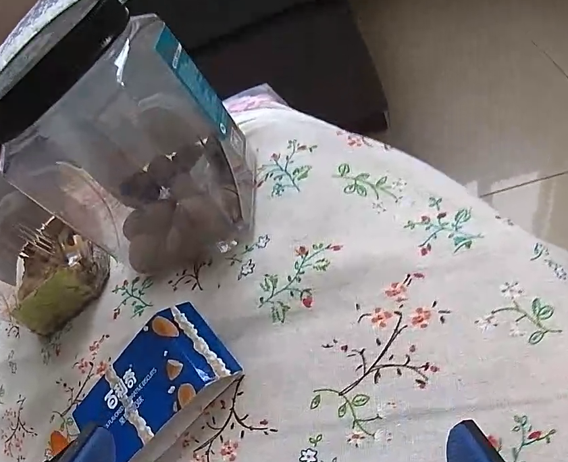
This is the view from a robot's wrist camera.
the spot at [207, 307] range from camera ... 23.5 cm.
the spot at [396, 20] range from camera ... 75.8 cm.
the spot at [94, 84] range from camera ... 15.9 cm.
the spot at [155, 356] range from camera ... 20.8 cm.
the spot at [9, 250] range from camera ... 22.6 cm.
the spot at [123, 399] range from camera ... 20.4 cm.
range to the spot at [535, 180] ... 47.8 cm.
